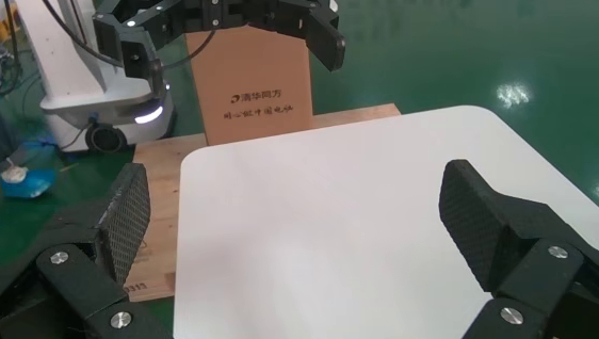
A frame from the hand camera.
Pixel (38, 37) is at a depth of 1163 mm.
Measured from the camera, pixel (297, 122) is 1165 mm away.
The range from the camera to pixel (207, 99) is 1089 mm.
